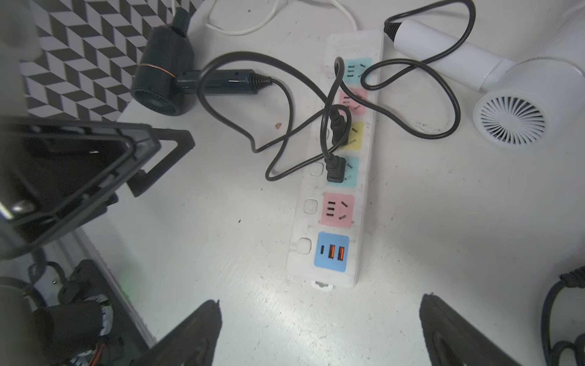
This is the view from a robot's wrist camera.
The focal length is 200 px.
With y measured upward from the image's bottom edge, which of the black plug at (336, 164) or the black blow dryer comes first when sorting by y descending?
the black blow dryer
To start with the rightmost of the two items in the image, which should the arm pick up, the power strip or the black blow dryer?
the power strip
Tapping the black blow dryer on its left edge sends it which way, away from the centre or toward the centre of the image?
toward the centre
